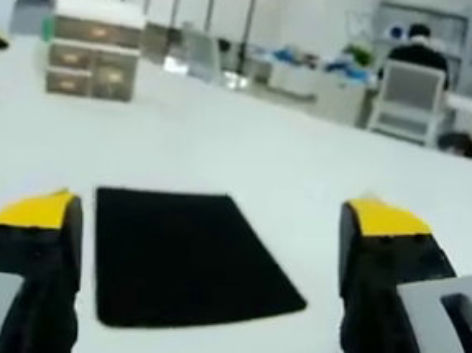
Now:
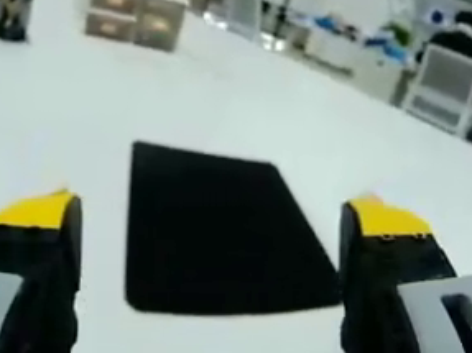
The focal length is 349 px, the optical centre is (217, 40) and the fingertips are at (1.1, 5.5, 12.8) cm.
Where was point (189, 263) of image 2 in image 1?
[154, 286]
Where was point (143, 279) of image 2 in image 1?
[112, 302]
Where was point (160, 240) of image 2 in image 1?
[126, 269]
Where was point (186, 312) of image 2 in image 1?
[157, 326]
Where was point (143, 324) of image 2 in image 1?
[117, 338]
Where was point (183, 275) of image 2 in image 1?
[149, 296]
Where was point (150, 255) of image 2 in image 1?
[118, 281]
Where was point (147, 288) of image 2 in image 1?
[117, 308]
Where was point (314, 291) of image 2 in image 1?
[274, 302]
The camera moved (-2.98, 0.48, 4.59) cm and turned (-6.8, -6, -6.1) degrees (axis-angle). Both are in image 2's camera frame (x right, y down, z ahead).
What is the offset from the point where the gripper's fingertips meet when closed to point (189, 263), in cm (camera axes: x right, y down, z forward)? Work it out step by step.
Same point in image 1: (154, 286)
Lens distortion: too large to triangulate
Estimated depth ≈ 25.4 cm
Right of the camera ≈ -2.3 cm
Down from the camera ≈ 19.1 cm
From the fingertips = (right, down, depth) − fingertips = (-2.3, 19.1, 25.4) − (1.1, 5.5, 12.8) = (-3.4, 13.6, 12.6) cm
Between the fingers? no
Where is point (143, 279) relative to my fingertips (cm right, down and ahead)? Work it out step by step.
Same point in image 1: (112, 302)
Lens distortion: too large to triangulate
Estimated depth ≈ 22.2 cm
Right of the camera ≈ -5.7 cm
Down from the camera ≈ 18.8 cm
From the fingertips = (right, down, depth) − fingertips = (-5.7, 18.8, 22.2) − (1.1, 5.5, 12.8) = (-6.8, 13.3, 9.4) cm
Between the fingers? no
